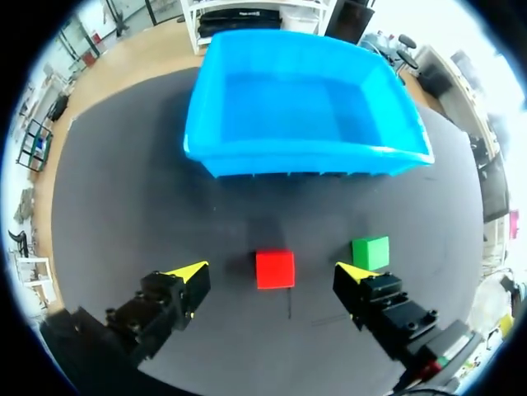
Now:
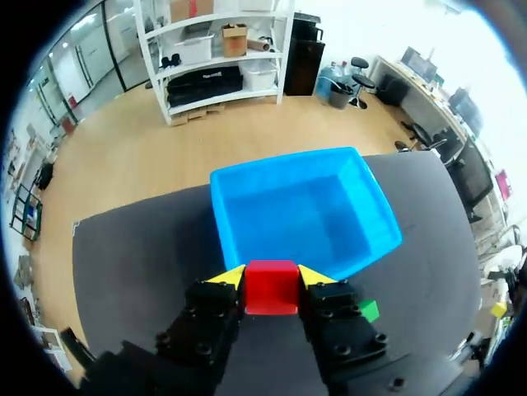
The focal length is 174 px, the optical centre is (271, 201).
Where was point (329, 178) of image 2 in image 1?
[351, 87]
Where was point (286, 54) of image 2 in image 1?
[331, 9]
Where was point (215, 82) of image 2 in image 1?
[251, 20]
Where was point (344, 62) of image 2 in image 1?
[391, 35]
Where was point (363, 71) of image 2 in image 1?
[409, 50]
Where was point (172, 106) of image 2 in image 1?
[202, 36]
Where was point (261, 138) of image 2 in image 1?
hidden
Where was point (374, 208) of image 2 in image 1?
[399, 120]
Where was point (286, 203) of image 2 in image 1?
[296, 89]
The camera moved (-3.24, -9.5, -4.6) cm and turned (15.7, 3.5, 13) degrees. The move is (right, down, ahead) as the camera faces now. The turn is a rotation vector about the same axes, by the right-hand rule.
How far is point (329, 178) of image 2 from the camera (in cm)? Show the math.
In image 1: (351, 87)
Lens distortion: too large to triangulate
Depth by eye ≈ 30.1 cm
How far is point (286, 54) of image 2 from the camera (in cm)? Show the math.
In image 1: (331, 9)
Lens distortion: too large to triangulate
Depth by eye ≈ 106.0 cm
